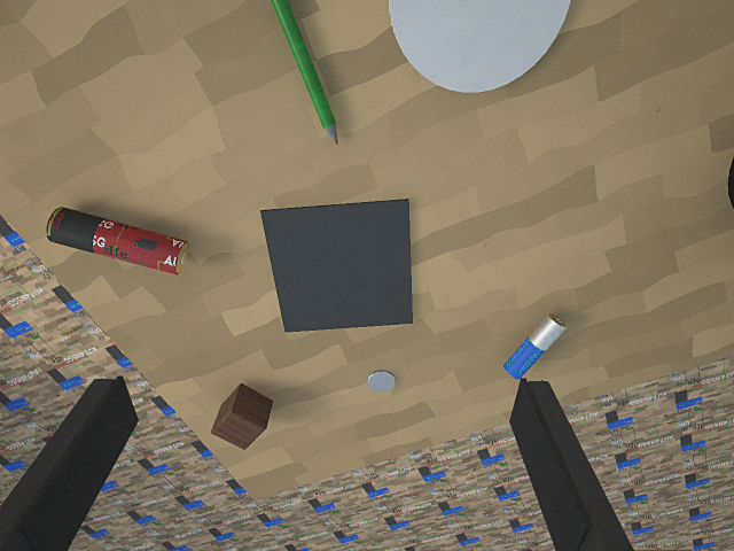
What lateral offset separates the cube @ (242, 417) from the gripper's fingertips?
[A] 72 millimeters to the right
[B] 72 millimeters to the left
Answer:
B
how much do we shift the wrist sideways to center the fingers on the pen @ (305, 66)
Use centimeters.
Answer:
1.7 centimeters to the left
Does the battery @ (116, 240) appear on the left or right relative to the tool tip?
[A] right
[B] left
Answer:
B
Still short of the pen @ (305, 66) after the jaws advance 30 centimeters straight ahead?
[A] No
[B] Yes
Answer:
A
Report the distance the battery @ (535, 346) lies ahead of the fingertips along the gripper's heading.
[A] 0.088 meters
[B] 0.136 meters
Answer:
B
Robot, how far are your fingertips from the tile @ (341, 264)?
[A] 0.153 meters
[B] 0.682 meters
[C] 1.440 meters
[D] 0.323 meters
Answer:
A
